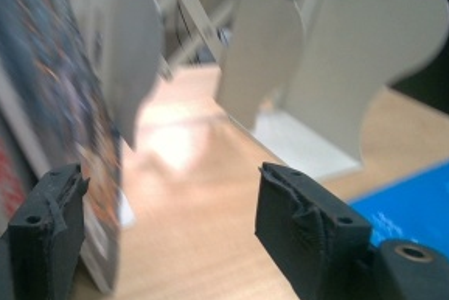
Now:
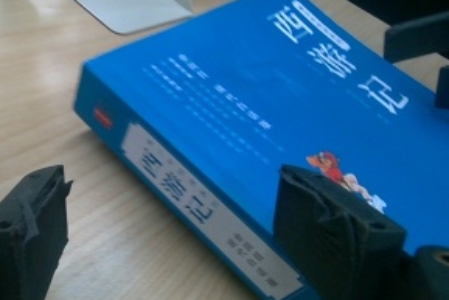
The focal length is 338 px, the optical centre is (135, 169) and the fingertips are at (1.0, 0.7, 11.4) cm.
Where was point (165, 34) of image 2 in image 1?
[368, 200]
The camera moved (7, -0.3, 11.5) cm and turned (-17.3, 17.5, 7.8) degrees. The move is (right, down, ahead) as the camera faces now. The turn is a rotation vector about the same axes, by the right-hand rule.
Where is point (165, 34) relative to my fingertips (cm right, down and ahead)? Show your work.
Match in image 1: (368, 200)
Lens distortion: small
With the camera's turn undone = (368, 200) rotated by (17.3, -17.5, -7.8) degrees = (238, 77)
Shift in x = 238 − 165 = 73 px
Pixels from centre = 238 − 135 = 103 px
Depth = (focal length × move right − pixels from centre × move ahead) / shift = (338 × 7 − 103 × 11.5) / 73 = (2366 − 1184.5) / 73 = 1181.5 / 73 = 16.2 cm
Right of the camera = (x − centre x) × depth / focal length = (165 − 135) × 16.2 / 338 = 1.4 cm
Down from the camera = (y − centre y) × depth / focal length = (34 − 169) × 16.2 / 338 = -6.5 cm
Offset = (right, down, depth) − fingertips = (1.4, -6.5, 16.2) − (1.0, 0.7, 11.4) = (0.4, -7.2, 4.8) cm
Between the fingers? no
